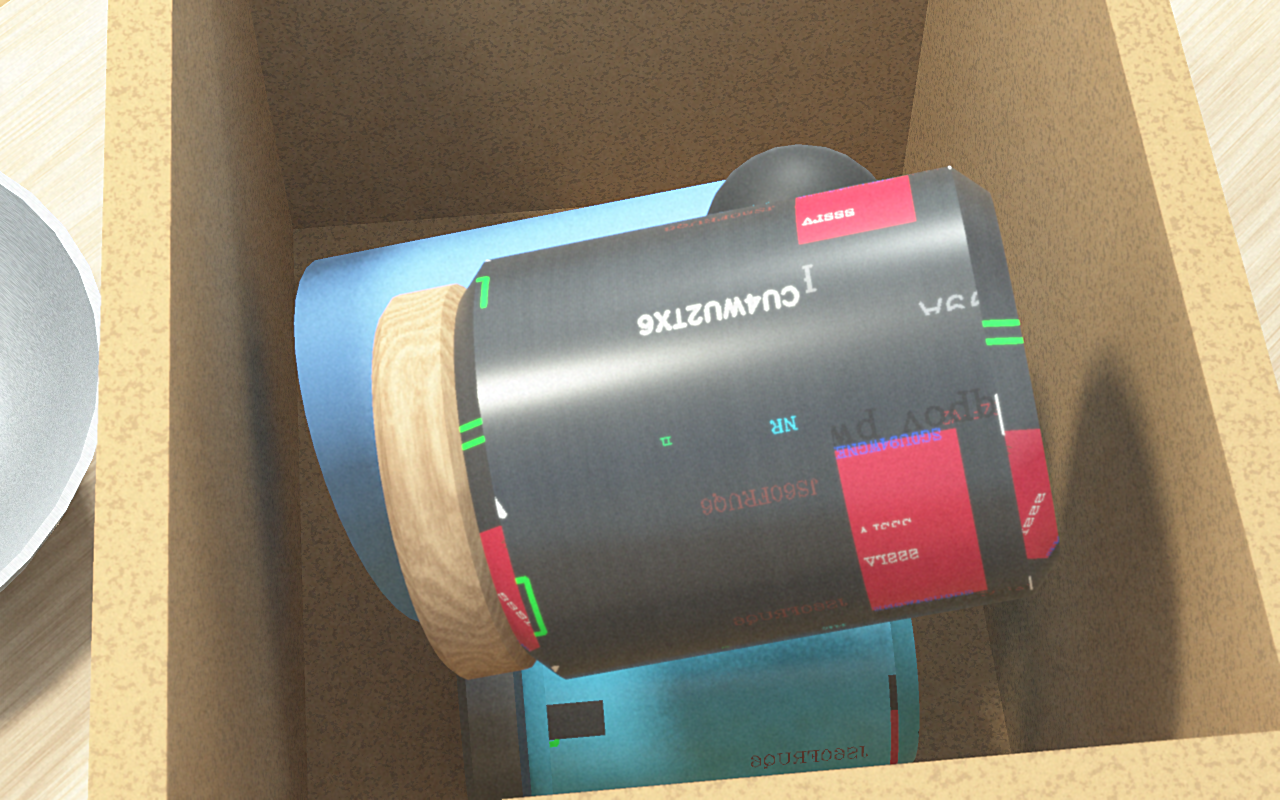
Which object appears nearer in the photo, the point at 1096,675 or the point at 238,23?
the point at 1096,675

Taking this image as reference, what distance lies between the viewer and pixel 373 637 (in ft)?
2.094

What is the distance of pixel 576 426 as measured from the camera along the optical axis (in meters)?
0.418

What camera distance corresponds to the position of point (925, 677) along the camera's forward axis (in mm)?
632

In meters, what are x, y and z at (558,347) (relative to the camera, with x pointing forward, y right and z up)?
(0.423, -0.014, 0.009)

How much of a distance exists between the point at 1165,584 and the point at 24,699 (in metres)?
0.311

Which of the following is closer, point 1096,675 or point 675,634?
point 675,634

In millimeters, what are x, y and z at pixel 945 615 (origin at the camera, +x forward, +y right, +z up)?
(642, 79, -56)

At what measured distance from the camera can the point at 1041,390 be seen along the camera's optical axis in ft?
1.812

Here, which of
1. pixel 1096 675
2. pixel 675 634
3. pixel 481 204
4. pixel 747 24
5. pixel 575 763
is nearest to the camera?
pixel 675 634

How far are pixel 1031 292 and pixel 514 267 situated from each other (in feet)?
0.517

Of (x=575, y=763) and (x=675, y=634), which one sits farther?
(x=575, y=763)

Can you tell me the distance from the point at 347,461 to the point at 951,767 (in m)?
0.187

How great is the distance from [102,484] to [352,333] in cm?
12.9

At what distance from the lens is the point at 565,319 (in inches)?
16.76

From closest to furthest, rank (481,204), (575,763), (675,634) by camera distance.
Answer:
(675,634)
(575,763)
(481,204)

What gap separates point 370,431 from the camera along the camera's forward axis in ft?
1.730

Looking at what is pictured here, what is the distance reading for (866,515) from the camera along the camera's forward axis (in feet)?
1.363

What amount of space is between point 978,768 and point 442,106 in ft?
1.095

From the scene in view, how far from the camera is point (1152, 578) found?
0.468 metres

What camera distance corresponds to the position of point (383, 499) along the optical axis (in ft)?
1.738

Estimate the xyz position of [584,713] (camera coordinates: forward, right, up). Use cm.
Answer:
(56.7, -1.3, -7.2)

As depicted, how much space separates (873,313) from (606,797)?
0.094m
